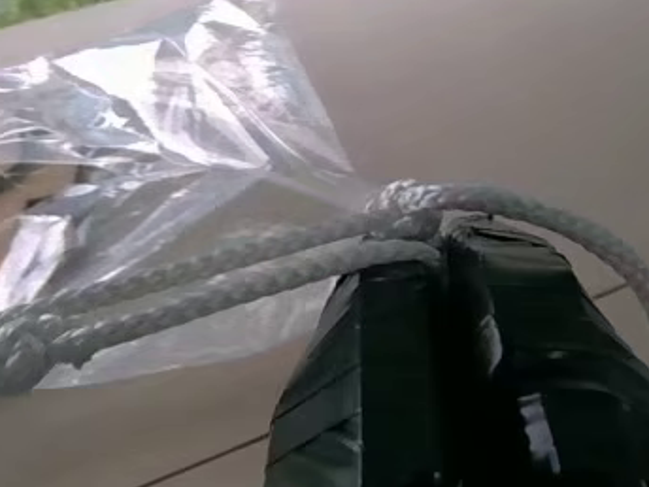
Please report the distance between the lens and the surface at (31,229). 28.2 cm.
Guess how far the surface at (515,321) is from the lens. 6.8 cm.
How far is the surface at (515,321) from the surface at (383,212)? 2.7 cm.
Can you tell if the surface at (355,310) is more than 5 cm away from the camera? True or false? True.
